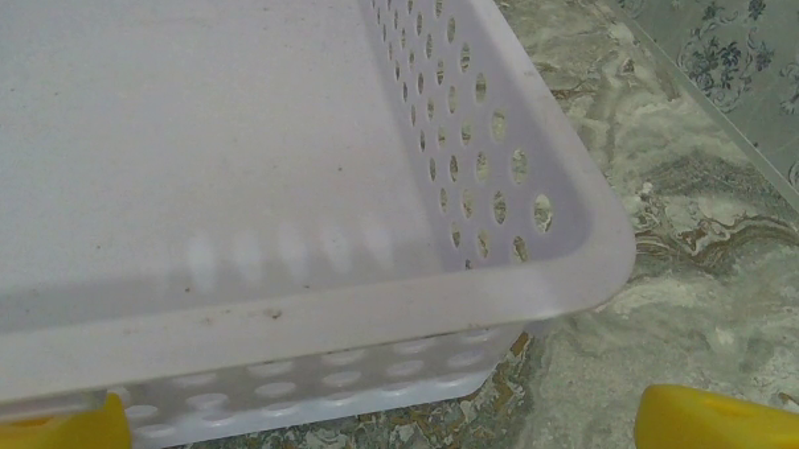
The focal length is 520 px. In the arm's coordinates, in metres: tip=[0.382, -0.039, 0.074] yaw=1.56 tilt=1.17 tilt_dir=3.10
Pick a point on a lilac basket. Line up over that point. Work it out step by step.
Lilac basket: pixel (351, 297)
Spot straight below the gripper: (383, 415)
Error right in the image ≈ -0.006 m
Error up in the image ≈ 0.008 m
Image right, in the arm's axes = (cos(yaw), sin(yaw)) = (cos(1.56), sin(1.56)) = (0.011, 1.000)
Image up, in the arm's axes = (-sin(yaw), cos(yaw)) = (-1.000, 0.011)
Move = error right × image right + error up × image up = -0.006 × (0.011, 1.000) + 0.008 × (-1.000, 0.011) = (-0.008, -0.006) m
New position = tip + move = (0.382, -0.039) + (-0.008, -0.006) = (0.374, -0.045) m
Distance to move = √((-0.008)² + (-0.006)²) = 0.010 m
Lined up before the move (within 0.02 m)? 0.010 < 0.02, so yes
